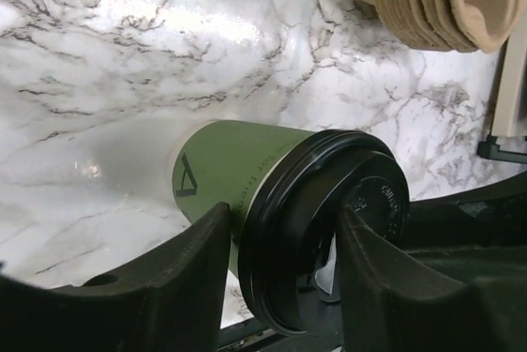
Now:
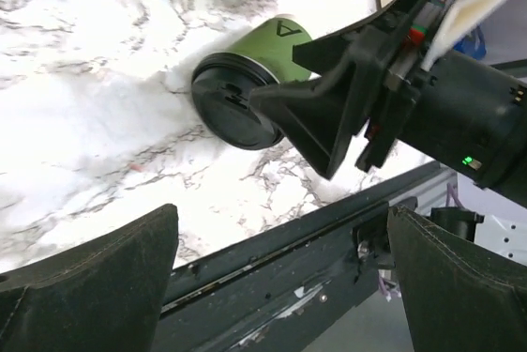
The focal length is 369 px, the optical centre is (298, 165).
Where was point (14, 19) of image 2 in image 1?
[146, 40]
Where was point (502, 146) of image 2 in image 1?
moved
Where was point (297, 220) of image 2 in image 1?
hidden
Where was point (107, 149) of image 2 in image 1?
hidden
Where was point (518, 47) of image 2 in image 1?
out of view
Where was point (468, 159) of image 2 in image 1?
moved
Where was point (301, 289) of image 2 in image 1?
[338, 349]
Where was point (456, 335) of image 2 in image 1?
on the gripper
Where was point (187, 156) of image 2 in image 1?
hidden
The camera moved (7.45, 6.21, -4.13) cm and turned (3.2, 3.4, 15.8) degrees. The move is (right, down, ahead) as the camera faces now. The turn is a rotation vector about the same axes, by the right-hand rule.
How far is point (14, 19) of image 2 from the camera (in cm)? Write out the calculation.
Match in image 1: (146, 40)
Lens distortion: small
With the camera's turn undone = (146, 40) rotated by (-3.2, -3.4, -15.8) degrees = (96, 109)
Shift in y = 109 − 19 = 90 px
Pixels from centre = 109 − 165 = -56 px
Depth = (focal length × move down − pixels from centre × move ahead) ÷ shift = (369 × 6.21 − (-56) × (-4.13)) ÷ 90 = (2291.49 − 231.28) ÷ 90 = 2060.21 ÷ 90 = 22.9 cm
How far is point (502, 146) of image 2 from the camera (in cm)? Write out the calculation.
Match in image 1: it moved, so can't triangulate
Depth ≈ 17.5 cm
